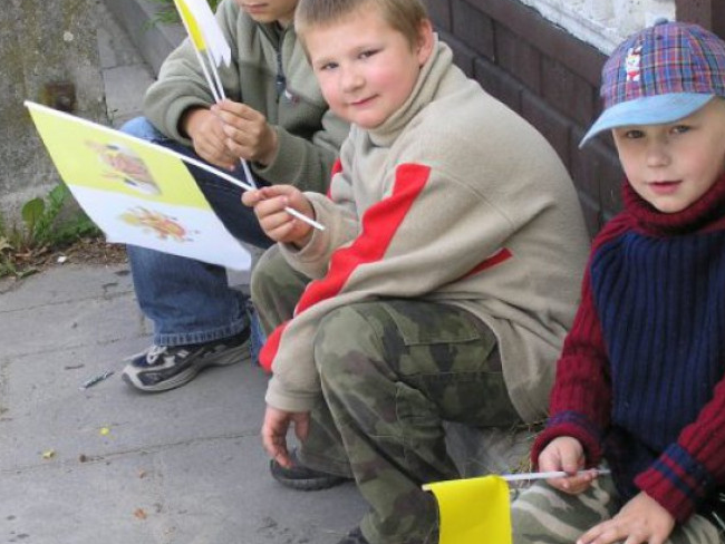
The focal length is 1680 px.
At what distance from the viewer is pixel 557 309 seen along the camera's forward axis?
11.2 feet

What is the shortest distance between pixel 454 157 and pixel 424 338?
362 mm

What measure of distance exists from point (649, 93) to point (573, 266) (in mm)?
697

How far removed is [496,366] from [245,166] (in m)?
0.85

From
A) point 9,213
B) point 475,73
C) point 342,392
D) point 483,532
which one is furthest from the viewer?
point 9,213

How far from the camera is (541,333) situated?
3407mm

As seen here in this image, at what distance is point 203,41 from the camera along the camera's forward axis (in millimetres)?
3887

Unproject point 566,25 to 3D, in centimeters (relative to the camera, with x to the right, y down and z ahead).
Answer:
(47, -57, 387)

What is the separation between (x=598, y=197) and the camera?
3.94 meters

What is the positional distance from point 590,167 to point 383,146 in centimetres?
64

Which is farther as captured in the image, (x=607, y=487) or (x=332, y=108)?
(x=332, y=108)

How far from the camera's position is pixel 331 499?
3.94 meters

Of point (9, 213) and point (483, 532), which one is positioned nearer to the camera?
point (483, 532)

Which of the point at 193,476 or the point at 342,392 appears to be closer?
the point at 342,392

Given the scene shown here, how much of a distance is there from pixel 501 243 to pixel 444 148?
0.23 m

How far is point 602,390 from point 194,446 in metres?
1.53

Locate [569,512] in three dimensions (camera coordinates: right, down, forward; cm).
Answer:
(36, 42, 297)

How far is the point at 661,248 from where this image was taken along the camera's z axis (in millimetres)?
2902

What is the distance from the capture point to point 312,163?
13.6 feet

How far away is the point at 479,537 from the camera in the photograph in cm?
265

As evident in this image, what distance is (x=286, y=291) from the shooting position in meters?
3.90

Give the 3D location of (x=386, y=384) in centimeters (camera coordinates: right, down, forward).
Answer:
(5, 22, 332)

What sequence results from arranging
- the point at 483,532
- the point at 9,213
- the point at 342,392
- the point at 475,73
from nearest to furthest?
the point at 483,532 → the point at 342,392 → the point at 475,73 → the point at 9,213
